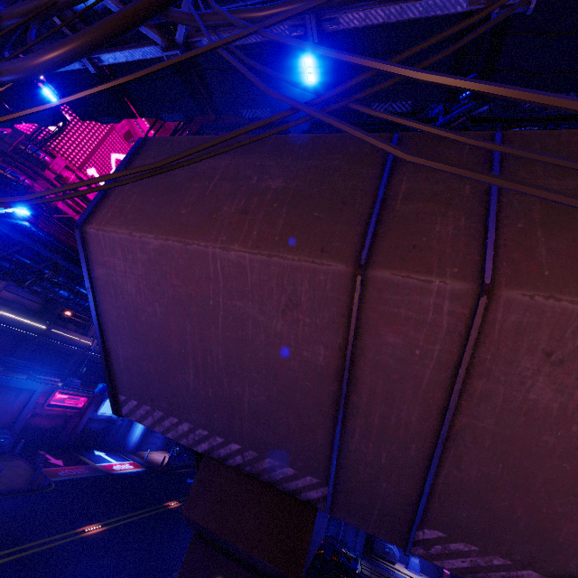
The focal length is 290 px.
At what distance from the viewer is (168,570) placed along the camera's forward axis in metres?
14.8

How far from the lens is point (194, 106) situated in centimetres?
1238

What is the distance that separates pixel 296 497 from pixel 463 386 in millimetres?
4062

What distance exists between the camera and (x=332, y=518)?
86.1 feet

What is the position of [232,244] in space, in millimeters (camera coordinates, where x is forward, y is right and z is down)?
(4656, -909, -720)

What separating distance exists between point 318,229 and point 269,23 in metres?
2.81

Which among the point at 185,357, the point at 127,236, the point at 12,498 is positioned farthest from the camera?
the point at 12,498

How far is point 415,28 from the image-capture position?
309 inches

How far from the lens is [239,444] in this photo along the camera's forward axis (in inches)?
235

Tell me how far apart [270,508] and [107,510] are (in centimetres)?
1924

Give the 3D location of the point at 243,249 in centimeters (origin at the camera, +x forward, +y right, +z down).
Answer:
(455, -72, -62)

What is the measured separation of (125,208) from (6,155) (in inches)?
1077

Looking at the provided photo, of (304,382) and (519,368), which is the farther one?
(304,382)

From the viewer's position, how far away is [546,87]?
802cm

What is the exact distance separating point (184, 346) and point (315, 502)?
12.9 feet

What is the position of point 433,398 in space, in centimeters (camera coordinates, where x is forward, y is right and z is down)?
(399, 200, 151)

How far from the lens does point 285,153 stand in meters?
5.36

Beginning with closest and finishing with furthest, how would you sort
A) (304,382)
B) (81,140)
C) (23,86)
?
(304,382) → (23,86) → (81,140)

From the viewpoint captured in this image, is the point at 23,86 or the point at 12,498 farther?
the point at 12,498

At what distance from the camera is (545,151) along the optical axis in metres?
3.98

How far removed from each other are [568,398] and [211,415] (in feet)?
18.8

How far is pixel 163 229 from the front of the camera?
17.2 feet

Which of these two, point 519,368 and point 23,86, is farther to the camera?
point 23,86
